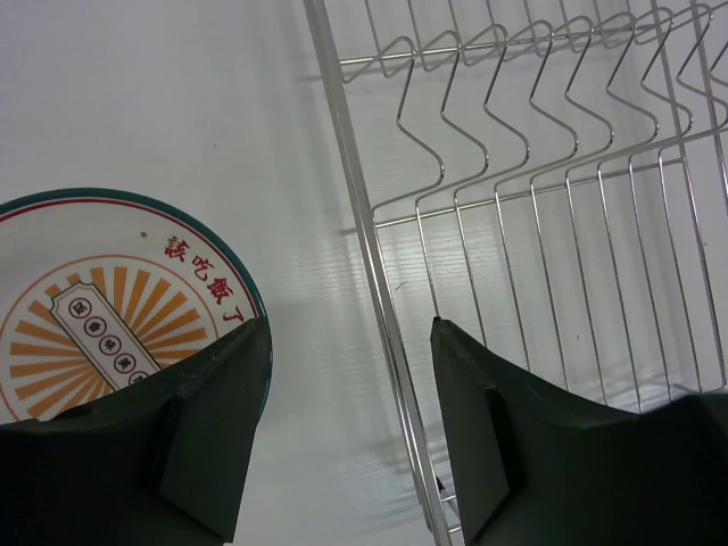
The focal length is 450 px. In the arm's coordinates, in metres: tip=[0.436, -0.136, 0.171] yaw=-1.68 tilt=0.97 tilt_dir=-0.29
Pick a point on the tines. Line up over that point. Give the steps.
Tines: at (455, 125)
Going straight down, the gripper lands at: (299, 318)
Offset right in the picture ≈ 0.112 m
Offset up in the picture ≈ 0.140 m
Picture right, in the arm's axes = (cos(yaw), sin(yaw)) = (cos(-1.68), sin(-1.68)) = (-0.109, -0.994)
Picture up, in the arm's axes = (-sin(yaw), cos(yaw)) = (0.994, -0.109)
Move = offset right × picture right + offset up × picture up = 0.112 × (-0.109, -0.994) + 0.140 × (0.994, -0.109) = (0.127, -0.127) m
New position = tip + move = (0.436, -0.136) + (0.127, -0.127) = (0.563, -0.263) m
Length of the move = √(0.127² + (-0.127)²) = 0.180 m
Lined up to begin with (within 0.02 m)? 0.180 ≥ 0.02, so no
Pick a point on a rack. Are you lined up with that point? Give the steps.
Rack: at (366, 234)
Going straight down, the gripper lands at: (299, 318)
Offset right in the picture ≈ 0.045 m
Offset up in the picture ≈ 0.056 m
Picture right, in the arm's axes = (cos(yaw), sin(yaw)) = (cos(-1.68), sin(-1.68)) = (-0.109, -0.994)
Picture up, in the arm's axes = (-sin(yaw), cos(yaw)) = (0.994, -0.109)
Move = offset right × picture right + offset up × picture up = 0.045 × (-0.109, -0.994) + 0.056 × (0.994, -0.109) = (0.051, -0.051) m
New position = tip + move = (0.436, -0.136) + (0.051, -0.051) = (0.487, -0.187) m
Length of the move = √(0.051² + (-0.051)²) = 0.072 m
Lined up (within 0.02 m)? 0.072 ≥ 0.02, so no
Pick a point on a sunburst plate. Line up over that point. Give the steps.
Sunburst plate: at (102, 308)
Going straight down, the gripper lands at: (299, 318)
Offset right in the picture ≈ -0.118 m
Offset up in the picture ≈ 0.007 m
Picture right, in the arm's axes = (cos(yaw), sin(yaw)) = (cos(-1.68), sin(-1.68)) = (-0.109, -0.994)
Picture up, in the arm's axes = (-sin(yaw), cos(yaw)) = (0.994, -0.109)
Move = offset right × picture right + offset up × picture up = -0.118 × (-0.109, -0.994) + 0.007 × (0.994, -0.109) = (0.020, 0.117) m
New position = tip + move = (0.436, -0.136) + (0.020, 0.117) = (0.456, -0.019) m
Length of the move = √(0.020² + 0.117²) = 0.119 m
Lined up to begin with (within 0.02 m)? 0.119 ≥ 0.02, so no
